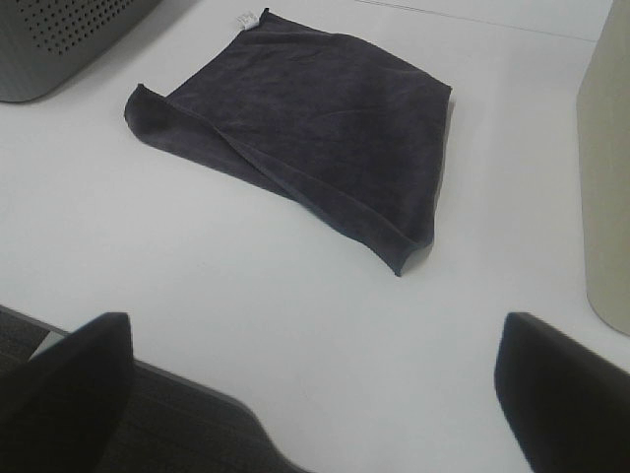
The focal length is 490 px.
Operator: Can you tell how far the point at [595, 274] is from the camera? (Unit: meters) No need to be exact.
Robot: 0.38 meters.
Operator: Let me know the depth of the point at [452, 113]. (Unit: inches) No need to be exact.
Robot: 21 inches.
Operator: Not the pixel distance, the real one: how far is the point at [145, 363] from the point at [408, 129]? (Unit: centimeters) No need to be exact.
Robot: 33 centimeters.
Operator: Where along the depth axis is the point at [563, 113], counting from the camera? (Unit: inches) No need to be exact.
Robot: 21 inches.
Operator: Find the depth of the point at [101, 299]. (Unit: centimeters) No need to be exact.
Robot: 40 centimeters.
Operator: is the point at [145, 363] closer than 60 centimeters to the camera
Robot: Yes.
